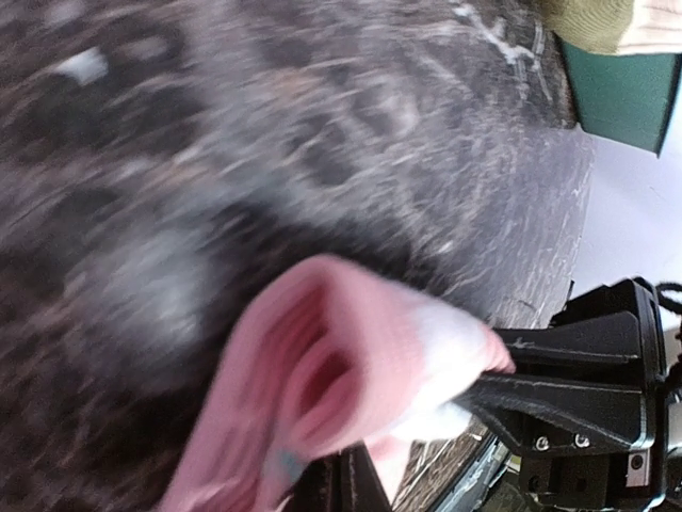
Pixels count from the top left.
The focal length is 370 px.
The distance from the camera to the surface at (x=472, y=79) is 10.7 cm.
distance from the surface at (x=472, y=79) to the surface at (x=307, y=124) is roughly 7.4 cm
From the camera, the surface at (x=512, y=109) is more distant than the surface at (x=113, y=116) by 9.7 cm.
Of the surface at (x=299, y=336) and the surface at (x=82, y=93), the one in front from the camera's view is the surface at (x=82, y=93).
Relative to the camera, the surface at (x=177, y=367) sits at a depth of 6.0 cm.
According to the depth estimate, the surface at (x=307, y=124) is 6.7 cm from the camera.
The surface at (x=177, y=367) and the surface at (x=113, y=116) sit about 4.4 cm from each other.
